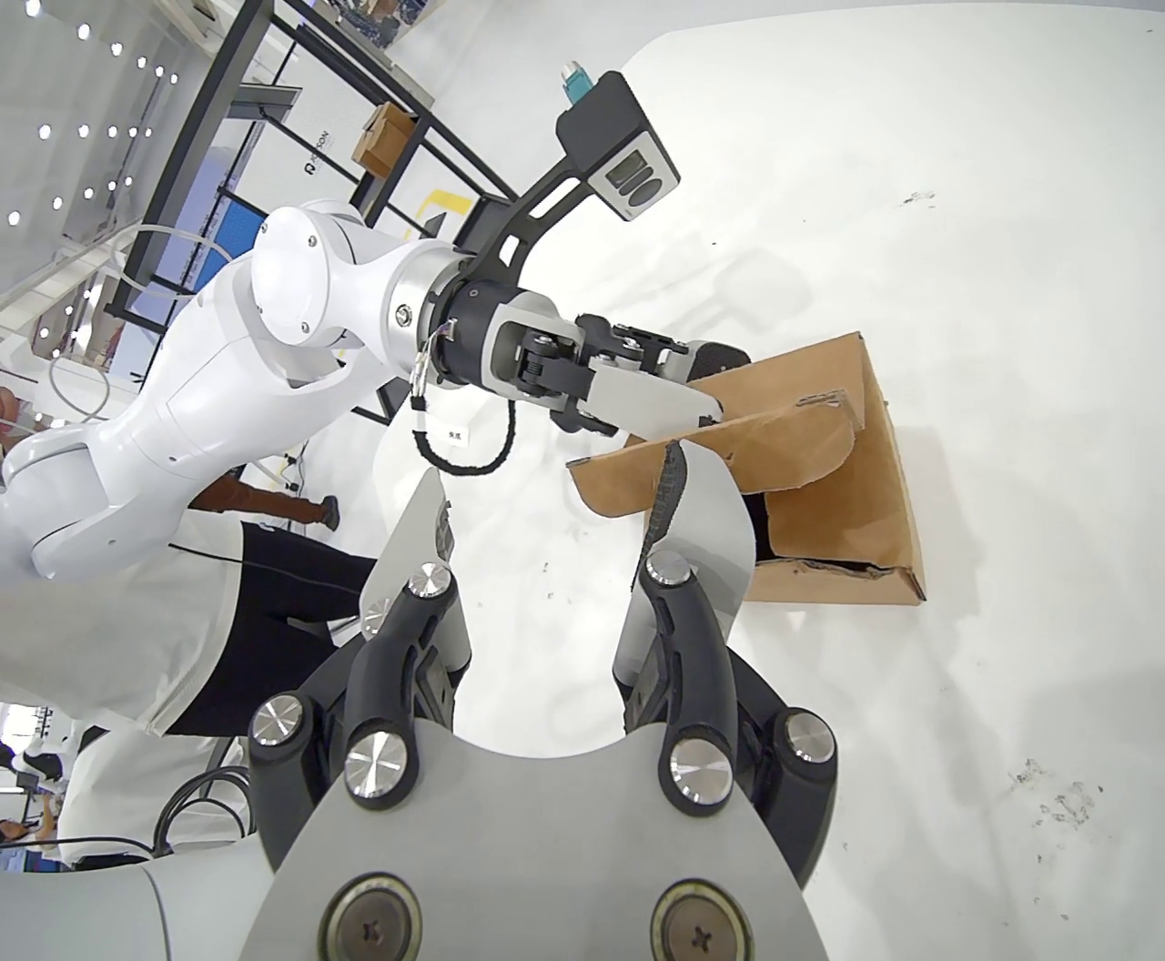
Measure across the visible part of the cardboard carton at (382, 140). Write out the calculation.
Real span: about 16.8 cm
Opposite edges: (367, 170), (399, 107)
Span in the image = sqrt((399 - 367)^2 + (170 - 107)^2) = 71 px
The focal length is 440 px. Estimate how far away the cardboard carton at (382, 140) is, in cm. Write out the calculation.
Distance = focal length * real span / span in the image = 440 * 16.8 / 71 = 104.1 cm
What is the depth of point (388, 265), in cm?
22.7
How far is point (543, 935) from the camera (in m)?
0.045
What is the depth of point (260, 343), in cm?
26.4
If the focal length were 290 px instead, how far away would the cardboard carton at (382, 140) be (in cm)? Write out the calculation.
Distance = focal length * real span / span in the image = 290 * 16.8 / 71 = 68.6 cm
